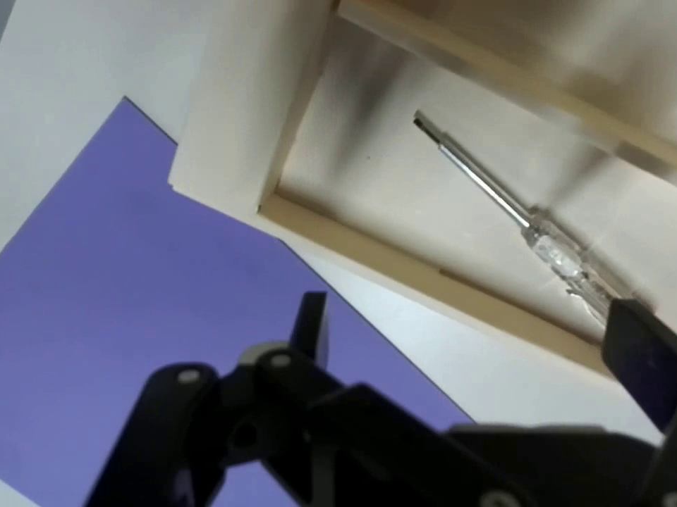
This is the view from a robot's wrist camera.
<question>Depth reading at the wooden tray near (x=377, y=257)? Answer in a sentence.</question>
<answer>Its depth is about 22 centimeters.</answer>
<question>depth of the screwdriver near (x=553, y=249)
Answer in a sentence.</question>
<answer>The camera is 21 centimeters from the screwdriver near (x=553, y=249).</answer>
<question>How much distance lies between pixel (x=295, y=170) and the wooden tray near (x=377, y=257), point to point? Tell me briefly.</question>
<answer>Somewhere around 5 centimeters.</answer>
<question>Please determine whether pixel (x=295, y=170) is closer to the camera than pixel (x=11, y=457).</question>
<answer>yes</answer>
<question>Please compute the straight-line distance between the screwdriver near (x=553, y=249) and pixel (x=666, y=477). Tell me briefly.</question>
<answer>About 15 centimeters, straight-line.</answer>
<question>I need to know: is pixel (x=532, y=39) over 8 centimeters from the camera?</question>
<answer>yes</answer>
